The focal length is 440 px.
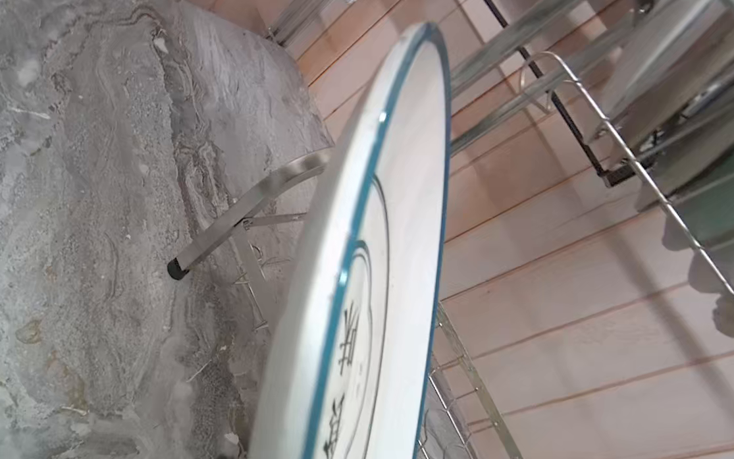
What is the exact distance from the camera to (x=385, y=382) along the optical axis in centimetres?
18.5

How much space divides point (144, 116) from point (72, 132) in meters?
0.083

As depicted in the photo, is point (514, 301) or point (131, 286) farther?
point (514, 301)

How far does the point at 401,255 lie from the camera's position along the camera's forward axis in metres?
0.177

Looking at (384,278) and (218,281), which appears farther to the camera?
(218,281)

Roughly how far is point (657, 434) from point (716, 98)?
445 mm

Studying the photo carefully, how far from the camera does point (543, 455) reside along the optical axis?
23.90 inches

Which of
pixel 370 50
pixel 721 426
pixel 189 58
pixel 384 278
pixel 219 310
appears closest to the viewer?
pixel 384 278

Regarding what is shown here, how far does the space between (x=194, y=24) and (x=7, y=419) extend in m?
0.478

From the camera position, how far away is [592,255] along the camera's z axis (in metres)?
0.592

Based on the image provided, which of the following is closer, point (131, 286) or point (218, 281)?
point (131, 286)

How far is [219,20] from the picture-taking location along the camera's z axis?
58.6cm

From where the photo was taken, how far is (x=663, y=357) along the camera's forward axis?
1.859 ft

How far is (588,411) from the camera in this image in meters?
0.591

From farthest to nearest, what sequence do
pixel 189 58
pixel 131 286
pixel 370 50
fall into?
1. pixel 370 50
2. pixel 189 58
3. pixel 131 286

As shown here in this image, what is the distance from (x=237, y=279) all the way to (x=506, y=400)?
402 millimetres

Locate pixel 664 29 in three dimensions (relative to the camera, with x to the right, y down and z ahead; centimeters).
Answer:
(12.4, -8.2, 23.6)

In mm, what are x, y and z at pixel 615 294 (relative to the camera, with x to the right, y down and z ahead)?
(261, 68, 583)

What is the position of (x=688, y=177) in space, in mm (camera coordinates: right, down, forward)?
(141, -23, 251)

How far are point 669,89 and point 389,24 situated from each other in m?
0.524

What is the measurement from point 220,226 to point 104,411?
0.133 metres

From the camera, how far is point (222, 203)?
0.413m

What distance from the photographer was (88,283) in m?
0.260
